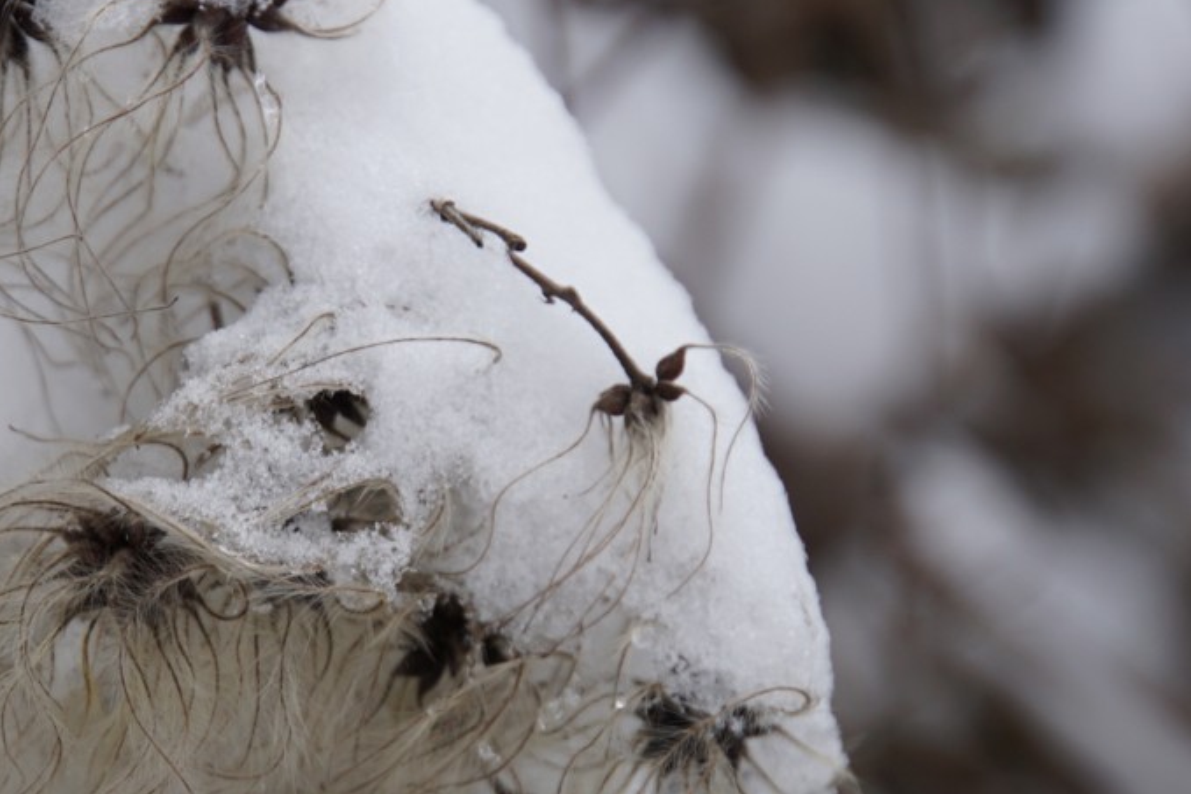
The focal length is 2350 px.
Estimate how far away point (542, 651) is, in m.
0.17
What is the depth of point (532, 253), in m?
0.17
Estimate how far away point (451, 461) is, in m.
0.17
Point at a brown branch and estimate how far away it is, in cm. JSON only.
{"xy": [637, 379], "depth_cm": 16.6}
